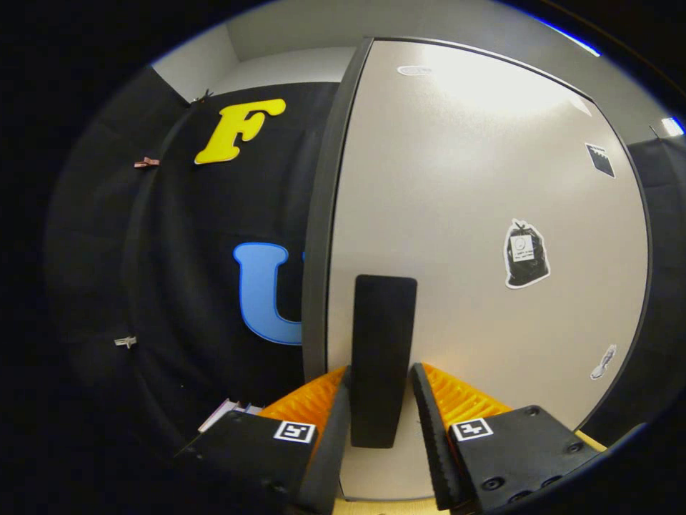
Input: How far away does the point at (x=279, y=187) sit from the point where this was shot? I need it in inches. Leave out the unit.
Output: 25.2
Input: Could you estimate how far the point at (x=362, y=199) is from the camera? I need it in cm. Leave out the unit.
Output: 15.4
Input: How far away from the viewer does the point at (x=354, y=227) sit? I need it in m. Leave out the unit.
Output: 0.153
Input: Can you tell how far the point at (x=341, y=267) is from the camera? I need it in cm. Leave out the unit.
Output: 15.0
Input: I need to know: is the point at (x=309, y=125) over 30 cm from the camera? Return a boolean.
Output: true
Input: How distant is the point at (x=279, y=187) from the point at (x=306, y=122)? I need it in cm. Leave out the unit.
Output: 28.5
